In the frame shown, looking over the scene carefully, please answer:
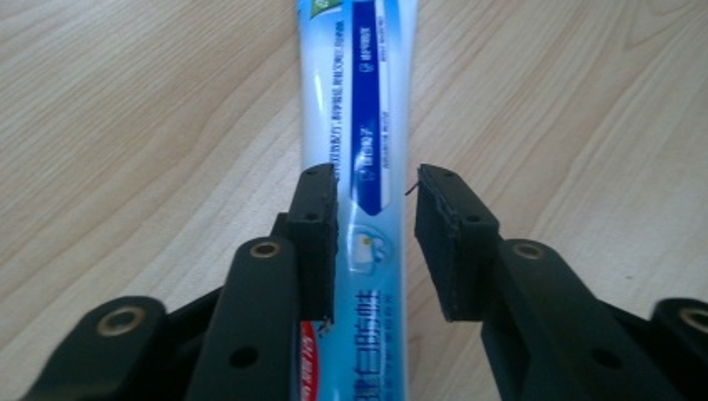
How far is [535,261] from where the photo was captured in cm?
7.2

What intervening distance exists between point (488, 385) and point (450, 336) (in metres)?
0.023

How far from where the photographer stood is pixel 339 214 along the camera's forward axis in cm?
11.4

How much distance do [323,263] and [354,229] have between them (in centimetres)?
3.5

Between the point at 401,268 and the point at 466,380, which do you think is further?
the point at 466,380

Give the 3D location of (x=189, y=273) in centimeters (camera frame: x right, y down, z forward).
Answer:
(-6.5, 2.9, 14.3)

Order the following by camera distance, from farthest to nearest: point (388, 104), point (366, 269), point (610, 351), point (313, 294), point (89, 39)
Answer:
point (89, 39) → point (388, 104) → point (366, 269) → point (313, 294) → point (610, 351)

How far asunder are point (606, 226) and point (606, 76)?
0.256ft

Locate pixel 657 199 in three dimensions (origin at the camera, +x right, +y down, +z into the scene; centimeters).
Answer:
(13.9, -0.1, 16.4)

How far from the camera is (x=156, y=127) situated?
15.8 centimetres

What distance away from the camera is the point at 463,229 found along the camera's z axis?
0.077 m

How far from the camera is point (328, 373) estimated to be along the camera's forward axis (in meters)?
0.098

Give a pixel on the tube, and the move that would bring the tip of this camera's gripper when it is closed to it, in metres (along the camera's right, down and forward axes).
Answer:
[368,126], offset (-0.005, -0.029, 0.020)

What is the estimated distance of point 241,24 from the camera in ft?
0.571

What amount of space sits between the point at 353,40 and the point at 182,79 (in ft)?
0.266

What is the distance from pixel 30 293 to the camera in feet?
0.451

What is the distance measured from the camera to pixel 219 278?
0.471ft

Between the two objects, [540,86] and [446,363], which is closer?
[446,363]
